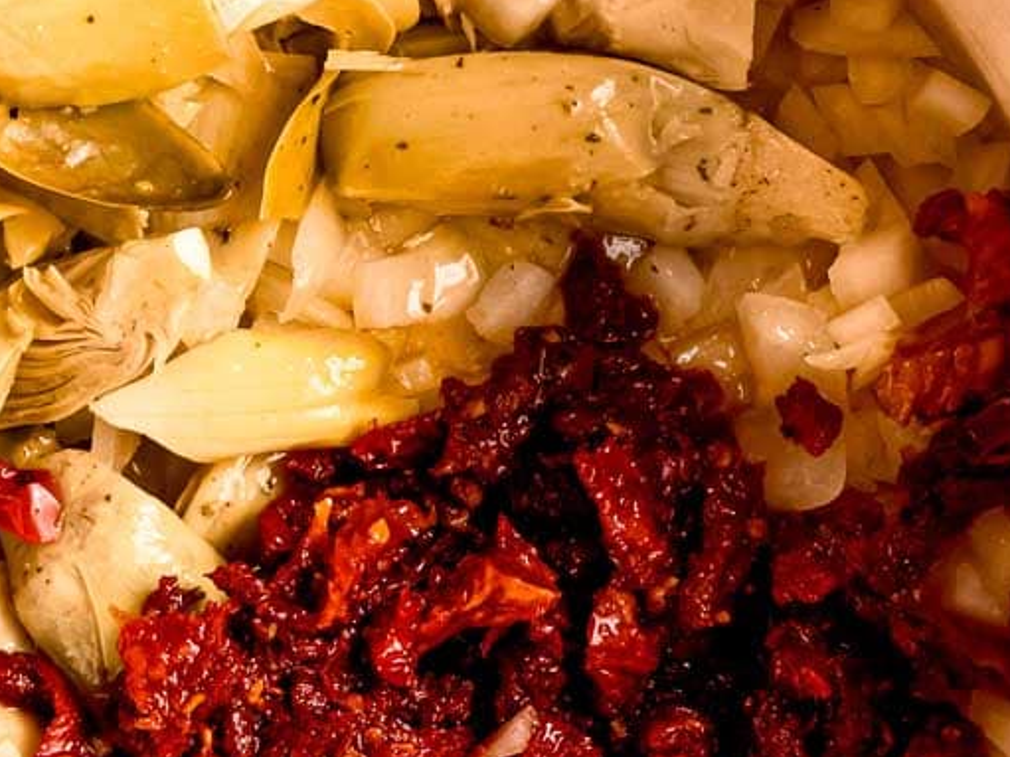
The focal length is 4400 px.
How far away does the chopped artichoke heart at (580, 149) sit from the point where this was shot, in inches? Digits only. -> 23.3
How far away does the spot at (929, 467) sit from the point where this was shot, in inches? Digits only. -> 23.4
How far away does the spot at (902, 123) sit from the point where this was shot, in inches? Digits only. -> 23.6
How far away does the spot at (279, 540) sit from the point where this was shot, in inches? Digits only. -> 23.8
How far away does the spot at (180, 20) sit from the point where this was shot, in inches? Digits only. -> 23.1
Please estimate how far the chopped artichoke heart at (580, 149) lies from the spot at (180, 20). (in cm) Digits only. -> 5.6
